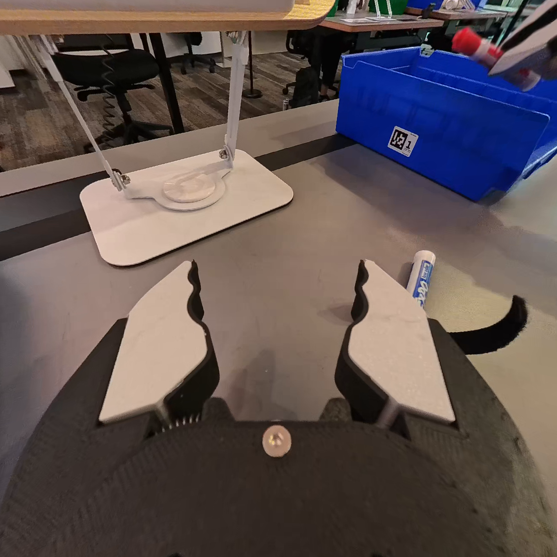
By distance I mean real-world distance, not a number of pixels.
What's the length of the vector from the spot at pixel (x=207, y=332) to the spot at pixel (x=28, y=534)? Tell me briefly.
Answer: Just about 2.0 in.
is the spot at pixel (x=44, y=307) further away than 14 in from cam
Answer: no
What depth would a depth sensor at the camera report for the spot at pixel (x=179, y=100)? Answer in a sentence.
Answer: The spot at pixel (x=179, y=100) sits about 99.5 in away.
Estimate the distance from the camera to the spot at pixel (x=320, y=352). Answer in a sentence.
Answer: It's 7.1 in away.
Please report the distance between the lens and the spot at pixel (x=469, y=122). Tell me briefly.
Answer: About 10.7 in.
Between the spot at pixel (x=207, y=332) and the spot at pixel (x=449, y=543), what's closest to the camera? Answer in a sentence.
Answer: That's the spot at pixel (x=449, y=543).
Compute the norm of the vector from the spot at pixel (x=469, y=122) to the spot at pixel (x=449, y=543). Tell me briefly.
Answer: About 14.9 in.
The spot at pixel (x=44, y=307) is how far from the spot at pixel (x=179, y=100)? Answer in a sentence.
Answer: I get 124.6 in.
